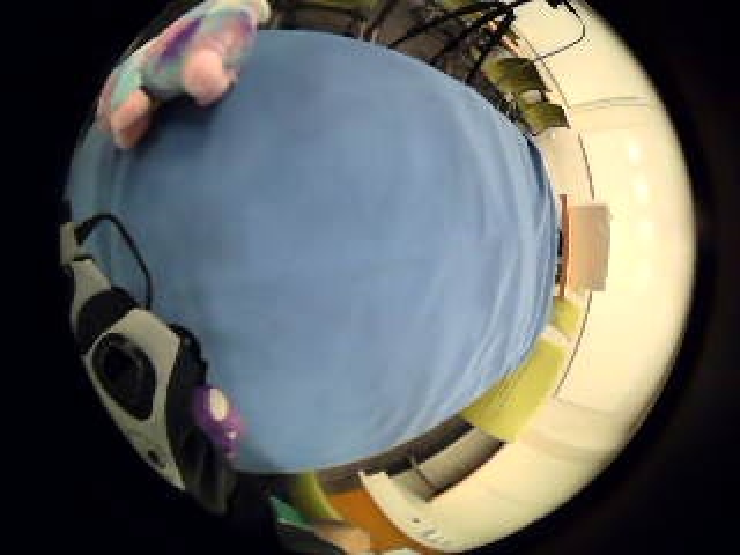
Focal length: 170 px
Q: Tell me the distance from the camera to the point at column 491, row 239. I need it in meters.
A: 0.164 metres
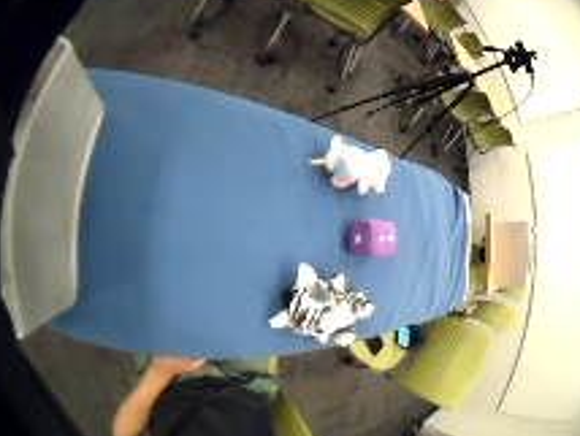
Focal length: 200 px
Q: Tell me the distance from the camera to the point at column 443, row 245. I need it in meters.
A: 0.561 metres
